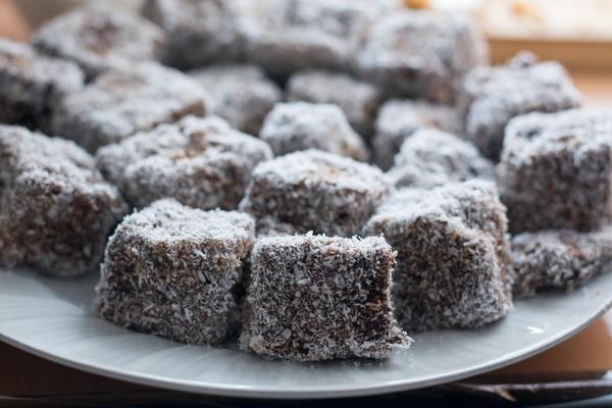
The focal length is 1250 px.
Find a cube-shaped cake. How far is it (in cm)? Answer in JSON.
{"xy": [184, 163], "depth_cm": 37.5}
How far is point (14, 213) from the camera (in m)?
0.362
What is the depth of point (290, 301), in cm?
32.5
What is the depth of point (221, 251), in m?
0.334
